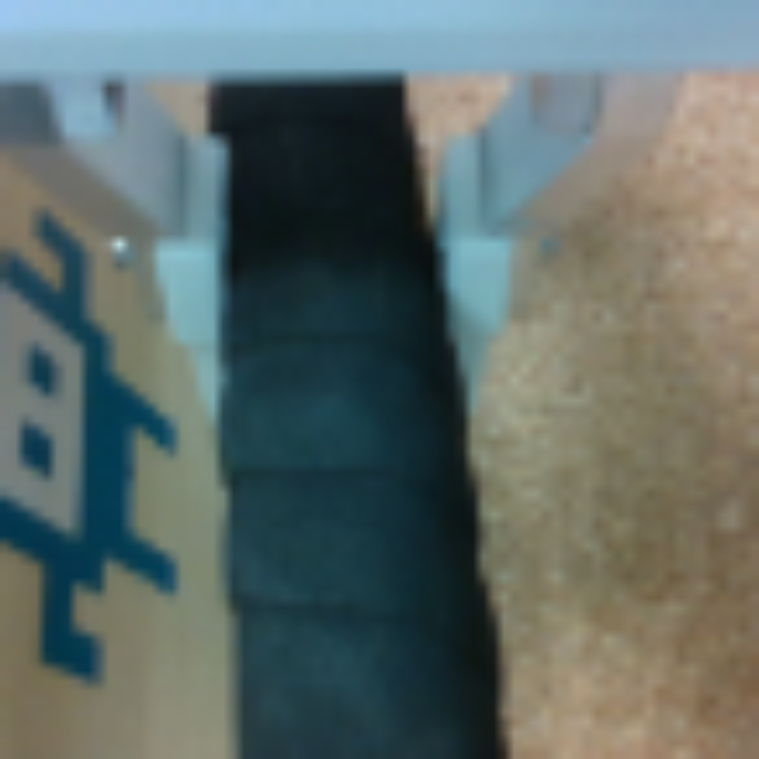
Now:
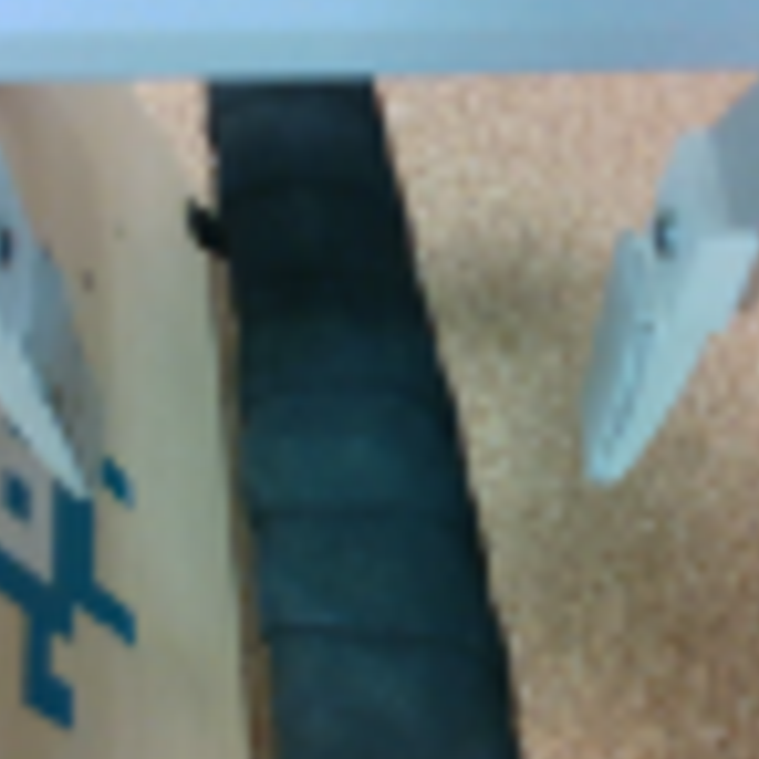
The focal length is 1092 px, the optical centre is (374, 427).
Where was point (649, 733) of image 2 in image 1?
out of view
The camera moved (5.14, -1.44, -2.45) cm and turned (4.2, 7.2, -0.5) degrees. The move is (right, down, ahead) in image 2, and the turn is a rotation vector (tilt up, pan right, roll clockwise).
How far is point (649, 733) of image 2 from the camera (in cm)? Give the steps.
Same point in image 1: out of view, so can't triangulate
Depth by eye ≈ 25.9 cm
